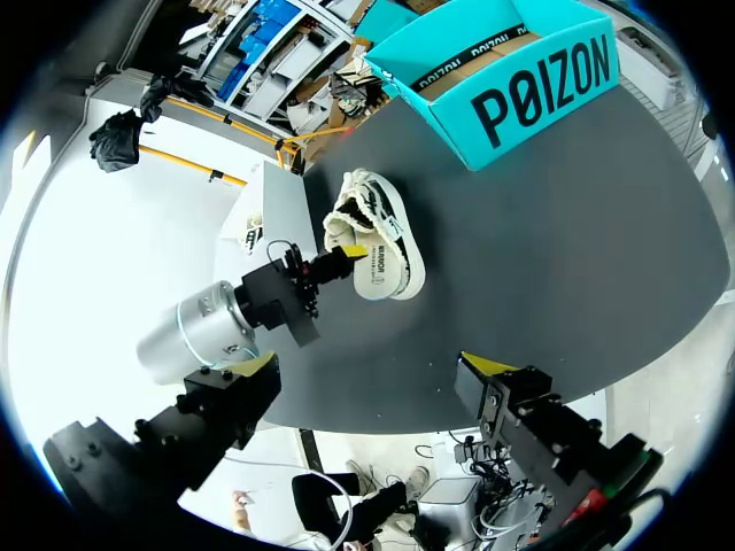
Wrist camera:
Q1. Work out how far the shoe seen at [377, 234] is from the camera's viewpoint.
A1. That's 0.354m.

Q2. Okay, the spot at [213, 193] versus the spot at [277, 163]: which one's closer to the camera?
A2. The spot at [213, 193] is closest.

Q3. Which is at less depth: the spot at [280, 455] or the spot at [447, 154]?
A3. Should be the spot at [447, 154].

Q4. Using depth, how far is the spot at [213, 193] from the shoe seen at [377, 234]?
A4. Roughly 1.875m.

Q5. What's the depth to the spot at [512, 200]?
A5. Around 0.286m.

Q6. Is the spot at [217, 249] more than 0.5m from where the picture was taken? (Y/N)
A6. Y

